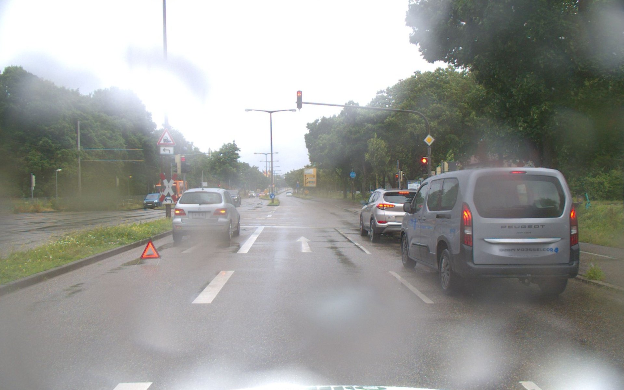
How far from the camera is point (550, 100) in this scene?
16844 millimetres

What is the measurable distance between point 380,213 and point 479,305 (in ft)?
28.9

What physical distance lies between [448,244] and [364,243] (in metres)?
8.54

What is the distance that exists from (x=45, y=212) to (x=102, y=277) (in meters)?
42.6

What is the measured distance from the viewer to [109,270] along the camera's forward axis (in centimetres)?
1064

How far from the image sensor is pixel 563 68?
16.3 metres

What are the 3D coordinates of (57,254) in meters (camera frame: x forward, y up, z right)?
(10.84, -1.23, -5.37)

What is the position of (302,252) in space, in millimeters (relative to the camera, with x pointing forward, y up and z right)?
(12893, -1418, -370)

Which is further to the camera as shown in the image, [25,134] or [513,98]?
[25,134]

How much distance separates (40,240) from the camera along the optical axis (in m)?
11.1

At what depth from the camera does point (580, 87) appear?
57.3 feet

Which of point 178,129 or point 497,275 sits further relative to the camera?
point 178,129

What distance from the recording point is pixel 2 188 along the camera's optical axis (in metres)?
64.6

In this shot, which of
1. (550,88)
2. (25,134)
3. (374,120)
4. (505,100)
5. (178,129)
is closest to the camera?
(550,88)

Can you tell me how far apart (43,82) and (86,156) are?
36.6ft

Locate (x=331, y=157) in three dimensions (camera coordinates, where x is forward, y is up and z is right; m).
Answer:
(65.28, 4.06, 1.82)

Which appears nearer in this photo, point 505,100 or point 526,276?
point 526,276

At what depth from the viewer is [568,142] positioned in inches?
681

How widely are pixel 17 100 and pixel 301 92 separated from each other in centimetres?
5288

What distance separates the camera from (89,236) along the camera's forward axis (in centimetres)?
1383

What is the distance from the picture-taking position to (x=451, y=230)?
730 centimetres

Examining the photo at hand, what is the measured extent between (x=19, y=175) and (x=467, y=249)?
7450 cm

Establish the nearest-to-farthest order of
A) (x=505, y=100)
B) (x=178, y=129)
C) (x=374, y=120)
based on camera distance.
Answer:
1. (x=505, y=100)
2. (x=178, y=129)
3. (x=374, y=120)
